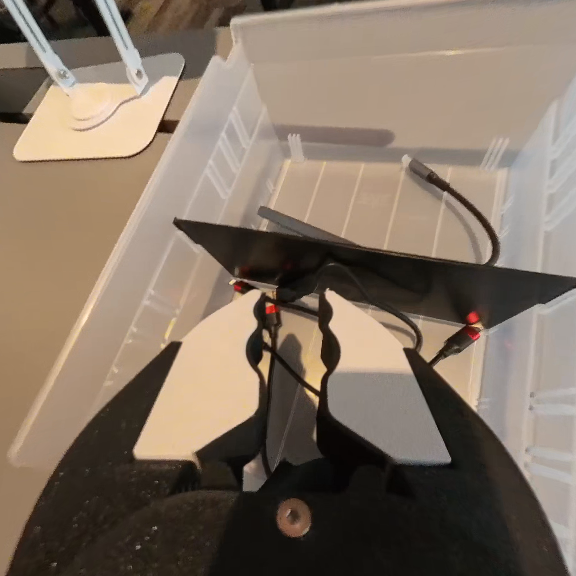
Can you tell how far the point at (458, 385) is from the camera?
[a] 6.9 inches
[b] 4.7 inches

[a]

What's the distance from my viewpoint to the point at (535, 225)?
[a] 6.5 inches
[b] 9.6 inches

[a]

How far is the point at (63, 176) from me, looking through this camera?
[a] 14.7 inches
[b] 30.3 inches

[a]

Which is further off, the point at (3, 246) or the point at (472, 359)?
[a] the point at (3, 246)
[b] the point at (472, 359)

[a]

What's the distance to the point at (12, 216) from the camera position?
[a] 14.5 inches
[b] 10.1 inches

[a]

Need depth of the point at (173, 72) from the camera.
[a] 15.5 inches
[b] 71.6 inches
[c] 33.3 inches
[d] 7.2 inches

[a]

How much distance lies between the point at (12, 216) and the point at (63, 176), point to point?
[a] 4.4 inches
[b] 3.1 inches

[b]

